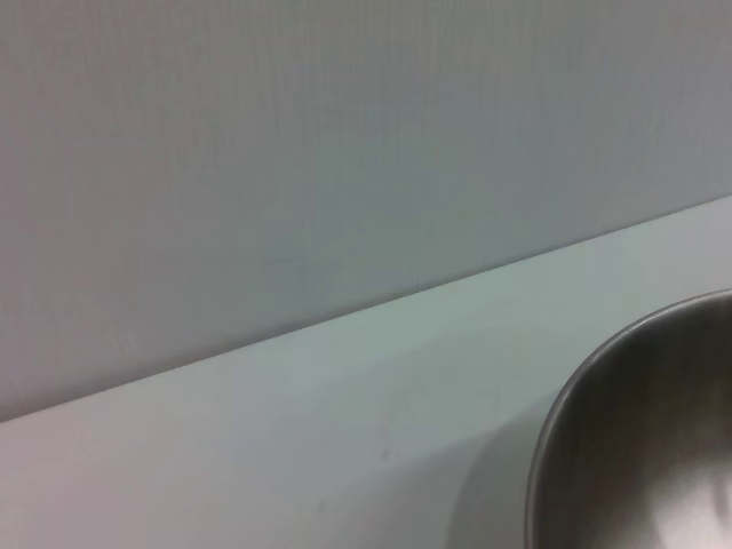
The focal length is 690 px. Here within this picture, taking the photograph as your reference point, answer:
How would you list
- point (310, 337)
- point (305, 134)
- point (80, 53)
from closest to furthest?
point (80, 53) → point (305, 134) → point (310, 337)

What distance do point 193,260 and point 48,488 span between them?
0.134 m

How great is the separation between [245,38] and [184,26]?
24 mm

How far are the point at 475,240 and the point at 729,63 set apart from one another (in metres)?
0.166

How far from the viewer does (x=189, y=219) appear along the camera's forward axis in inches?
12.96

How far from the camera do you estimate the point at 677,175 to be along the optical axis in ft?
1.424

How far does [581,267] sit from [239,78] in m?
0.248

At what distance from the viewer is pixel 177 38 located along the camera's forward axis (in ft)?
0.873

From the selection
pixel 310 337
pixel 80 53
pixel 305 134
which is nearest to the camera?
pixel 80 53

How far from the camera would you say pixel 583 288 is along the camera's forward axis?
417 millimetres

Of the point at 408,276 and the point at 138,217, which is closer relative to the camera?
the point at 138,217

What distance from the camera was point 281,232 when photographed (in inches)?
14.06

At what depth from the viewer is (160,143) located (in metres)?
0.295

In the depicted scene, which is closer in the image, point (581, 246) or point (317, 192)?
point (317, 192)

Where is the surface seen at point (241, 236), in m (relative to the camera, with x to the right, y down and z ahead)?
(-0.058, -0.021, 0.349)

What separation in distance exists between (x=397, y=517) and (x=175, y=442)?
0.406 ft

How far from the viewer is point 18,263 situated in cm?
31.5

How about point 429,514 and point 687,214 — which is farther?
point 687,214

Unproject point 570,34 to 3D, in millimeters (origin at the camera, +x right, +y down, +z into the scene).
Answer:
(101, -116, 337)

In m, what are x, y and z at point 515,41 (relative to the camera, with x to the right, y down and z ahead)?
(0.073, -0.110, 0.328)

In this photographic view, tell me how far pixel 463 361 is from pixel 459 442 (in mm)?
53

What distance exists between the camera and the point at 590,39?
342 mm

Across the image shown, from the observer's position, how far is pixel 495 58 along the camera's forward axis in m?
0.330
